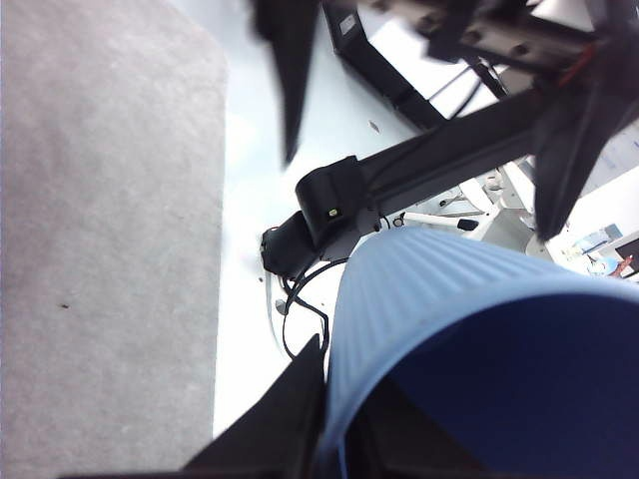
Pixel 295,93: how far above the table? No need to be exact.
24 cm
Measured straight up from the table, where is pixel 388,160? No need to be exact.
18 cm
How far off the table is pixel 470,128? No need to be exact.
25 cm
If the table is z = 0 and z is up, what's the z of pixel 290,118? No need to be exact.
22 cm
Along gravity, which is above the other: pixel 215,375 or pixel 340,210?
pixel 340,210
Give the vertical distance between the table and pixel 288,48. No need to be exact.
25 cm
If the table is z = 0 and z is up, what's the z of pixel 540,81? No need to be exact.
33 cm
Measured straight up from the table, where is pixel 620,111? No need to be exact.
35 cm
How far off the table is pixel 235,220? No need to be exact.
0 cm
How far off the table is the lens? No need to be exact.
32 cm
